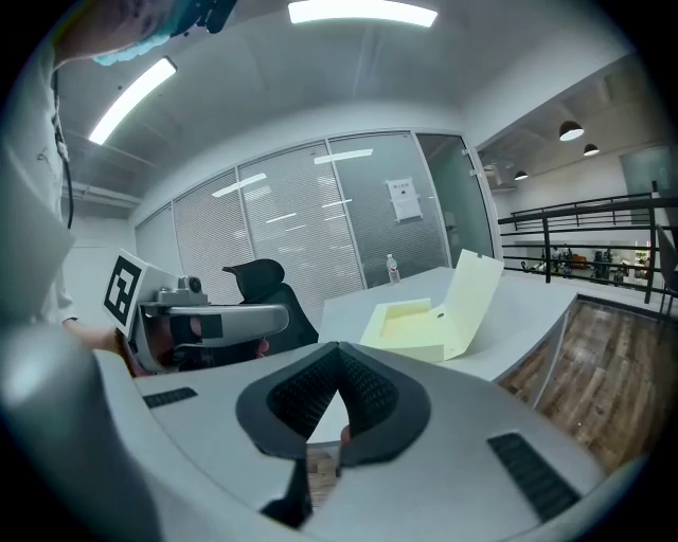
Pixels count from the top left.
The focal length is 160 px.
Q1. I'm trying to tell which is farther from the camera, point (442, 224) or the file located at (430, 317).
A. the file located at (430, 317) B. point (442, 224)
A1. B. point (442, 224)

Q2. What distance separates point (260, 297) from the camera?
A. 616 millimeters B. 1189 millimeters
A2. A. 616 millimeters

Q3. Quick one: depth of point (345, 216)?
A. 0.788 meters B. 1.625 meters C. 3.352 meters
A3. B. 1.625 meters

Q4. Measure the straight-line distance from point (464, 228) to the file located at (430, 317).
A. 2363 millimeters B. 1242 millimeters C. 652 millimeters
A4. A. 2363 millimeters

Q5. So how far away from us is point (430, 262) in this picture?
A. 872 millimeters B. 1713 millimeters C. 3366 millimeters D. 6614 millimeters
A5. B. 1713 millimeters

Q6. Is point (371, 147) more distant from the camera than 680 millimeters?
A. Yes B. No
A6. A. Yes

